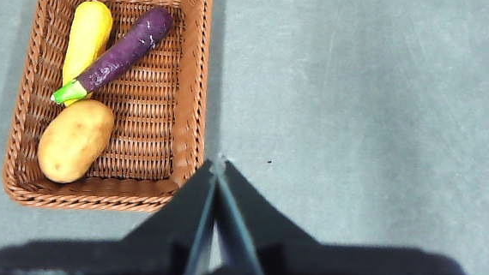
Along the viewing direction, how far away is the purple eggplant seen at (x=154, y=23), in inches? Depth: 17.8 inches.
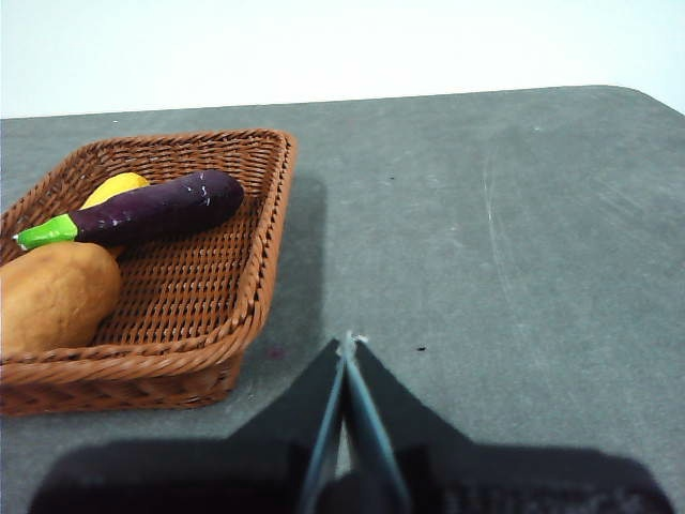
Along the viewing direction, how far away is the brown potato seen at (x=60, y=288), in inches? Depth: 10.3 inches.
